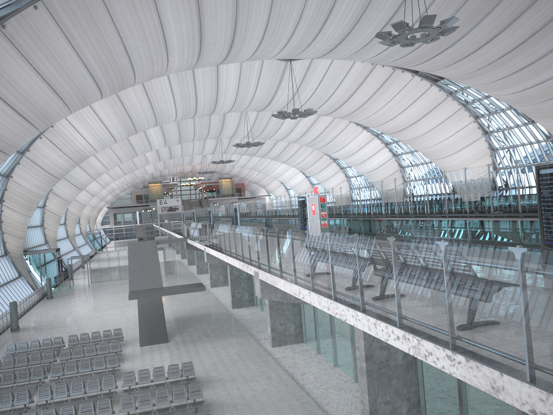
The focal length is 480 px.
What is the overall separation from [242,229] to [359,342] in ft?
14.8

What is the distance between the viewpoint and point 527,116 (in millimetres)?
44640

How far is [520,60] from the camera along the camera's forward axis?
1313 inches

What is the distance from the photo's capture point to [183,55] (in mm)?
28188

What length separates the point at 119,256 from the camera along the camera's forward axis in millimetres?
48712

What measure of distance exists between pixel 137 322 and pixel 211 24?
721 inches

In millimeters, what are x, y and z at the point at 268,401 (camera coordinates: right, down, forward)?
(-263, 6521, 16086)

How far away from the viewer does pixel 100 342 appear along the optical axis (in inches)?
946

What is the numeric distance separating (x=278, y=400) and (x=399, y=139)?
149 feet

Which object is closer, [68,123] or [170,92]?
[68,123]

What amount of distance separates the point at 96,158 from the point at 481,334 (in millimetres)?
59681

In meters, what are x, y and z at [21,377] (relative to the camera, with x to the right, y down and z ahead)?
(-10.25, 6.84, 19.27)

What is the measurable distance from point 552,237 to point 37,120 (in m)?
25.9

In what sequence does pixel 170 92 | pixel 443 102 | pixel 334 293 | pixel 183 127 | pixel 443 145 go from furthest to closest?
pixel 183 127, pixel 443 145, pixel 443 102, pixel 170 92, pixel 334 293

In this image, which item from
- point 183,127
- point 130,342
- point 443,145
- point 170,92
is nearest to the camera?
point 130,342

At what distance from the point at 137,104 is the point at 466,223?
117 ft

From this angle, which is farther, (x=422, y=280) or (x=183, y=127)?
(x=183, y=127)

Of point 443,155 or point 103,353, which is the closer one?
point 103,353

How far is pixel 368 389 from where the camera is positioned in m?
12.9

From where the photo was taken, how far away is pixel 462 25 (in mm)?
30281

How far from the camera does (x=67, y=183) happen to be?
58.4 metres

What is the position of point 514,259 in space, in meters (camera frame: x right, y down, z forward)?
(1.87, 0.41, 3.76)

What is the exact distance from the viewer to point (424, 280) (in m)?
4.99
